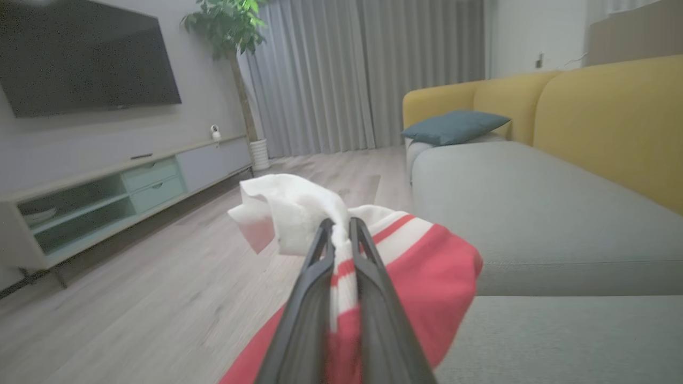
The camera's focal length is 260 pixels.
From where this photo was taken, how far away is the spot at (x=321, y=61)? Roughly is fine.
139 inches
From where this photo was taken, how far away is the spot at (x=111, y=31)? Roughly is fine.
73 inches
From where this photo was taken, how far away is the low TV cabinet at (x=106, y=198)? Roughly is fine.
63 inches
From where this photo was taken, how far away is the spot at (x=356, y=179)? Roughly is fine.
93 inches
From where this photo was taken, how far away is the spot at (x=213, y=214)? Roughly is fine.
79 inches
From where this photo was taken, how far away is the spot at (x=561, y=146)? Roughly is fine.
43 inches
